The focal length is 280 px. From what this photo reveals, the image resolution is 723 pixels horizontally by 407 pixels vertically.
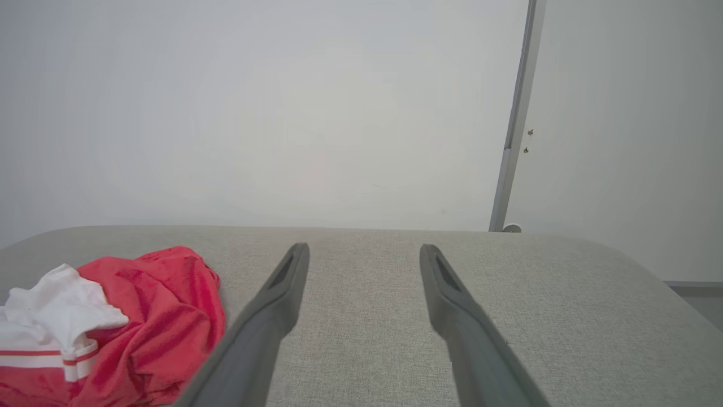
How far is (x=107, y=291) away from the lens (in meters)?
0.240

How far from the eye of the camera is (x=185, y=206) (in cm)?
65.9

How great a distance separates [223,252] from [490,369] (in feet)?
1.327

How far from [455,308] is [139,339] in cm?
23.6

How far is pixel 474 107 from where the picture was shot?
54.4 cm

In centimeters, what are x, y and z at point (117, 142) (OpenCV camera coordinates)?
(-54.4, -13.7, 60.8)

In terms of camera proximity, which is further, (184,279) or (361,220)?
(361,220)

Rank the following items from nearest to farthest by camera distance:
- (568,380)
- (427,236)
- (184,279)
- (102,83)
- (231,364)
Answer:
1. (231,364)
2. (568,380)
3. (184,279)
4. (427,236)
5. (102,83)

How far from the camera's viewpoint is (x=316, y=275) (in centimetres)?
33.9

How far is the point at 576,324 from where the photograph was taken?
0.888ft

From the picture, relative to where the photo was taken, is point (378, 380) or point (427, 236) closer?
point (378, 380)

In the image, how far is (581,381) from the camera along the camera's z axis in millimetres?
217

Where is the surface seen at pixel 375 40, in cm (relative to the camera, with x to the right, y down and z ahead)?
(2.9, -30.1, 51.0)

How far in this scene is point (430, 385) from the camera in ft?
0.709

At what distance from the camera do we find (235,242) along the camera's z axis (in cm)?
42.6

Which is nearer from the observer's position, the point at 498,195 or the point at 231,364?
the point at 231,364

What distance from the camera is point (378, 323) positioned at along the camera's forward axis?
271 mm

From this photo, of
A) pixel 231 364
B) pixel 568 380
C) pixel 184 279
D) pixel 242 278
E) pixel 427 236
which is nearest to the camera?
pixel 231 364

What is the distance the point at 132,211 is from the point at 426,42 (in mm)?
768

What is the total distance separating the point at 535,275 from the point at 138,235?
62.6 centimetres

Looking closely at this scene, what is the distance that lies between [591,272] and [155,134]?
2.692 ft

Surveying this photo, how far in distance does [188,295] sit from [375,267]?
0.667 feet

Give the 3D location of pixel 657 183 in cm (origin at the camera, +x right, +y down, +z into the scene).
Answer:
(70.0, -4.8, 62.2)
